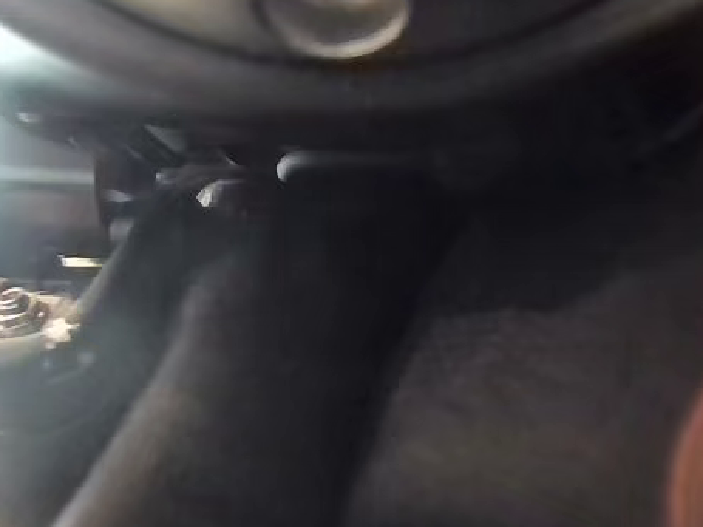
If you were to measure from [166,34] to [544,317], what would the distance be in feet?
0.186

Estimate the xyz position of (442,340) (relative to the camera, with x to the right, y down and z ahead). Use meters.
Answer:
(0.012, 0.010, 0.064)

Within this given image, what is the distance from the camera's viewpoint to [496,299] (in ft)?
0.213

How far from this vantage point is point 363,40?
0.172 feet

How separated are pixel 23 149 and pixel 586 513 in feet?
0.281

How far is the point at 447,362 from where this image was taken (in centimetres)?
6.2

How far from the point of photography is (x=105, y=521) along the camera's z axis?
47 mm

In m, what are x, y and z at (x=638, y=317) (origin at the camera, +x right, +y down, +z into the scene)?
(0.035, 0.007, 0.061)

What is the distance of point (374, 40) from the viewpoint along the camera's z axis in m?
0.053

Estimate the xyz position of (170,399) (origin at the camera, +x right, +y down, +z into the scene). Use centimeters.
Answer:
(-2.2, 1.7, 5.5)

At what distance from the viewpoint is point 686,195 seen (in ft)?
0.217

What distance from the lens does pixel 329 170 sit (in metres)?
0.071

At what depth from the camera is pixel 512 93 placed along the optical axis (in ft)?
0.191

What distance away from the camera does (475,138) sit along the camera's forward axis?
0.064m

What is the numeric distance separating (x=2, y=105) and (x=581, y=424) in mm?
80

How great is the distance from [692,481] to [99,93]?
78 mm

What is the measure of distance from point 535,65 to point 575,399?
39mm

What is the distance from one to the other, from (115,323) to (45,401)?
0.046ft
